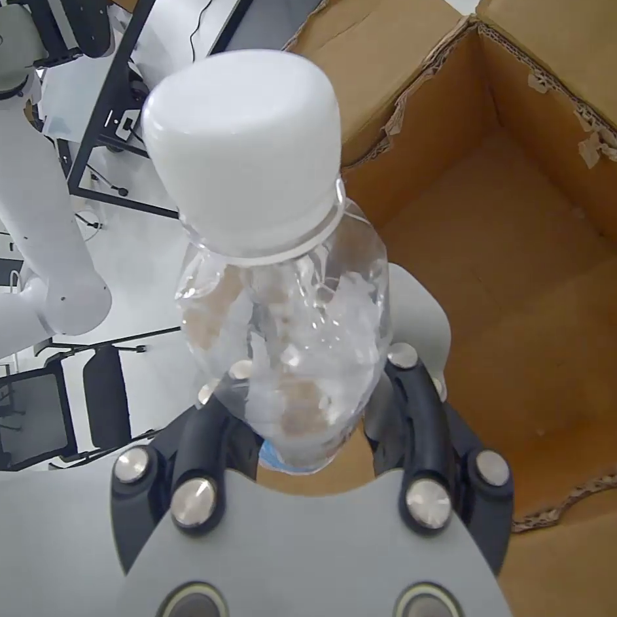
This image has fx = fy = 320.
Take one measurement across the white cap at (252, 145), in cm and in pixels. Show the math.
Actual size: about 4.5 cm
Endpoints: (209, 57), (298, 238)
Size in pixels = sqrt((298 - 209)^2 + (238 - 57)^2) = 202 px
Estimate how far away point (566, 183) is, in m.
0.268
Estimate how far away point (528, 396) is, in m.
0.303
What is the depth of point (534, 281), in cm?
30.7
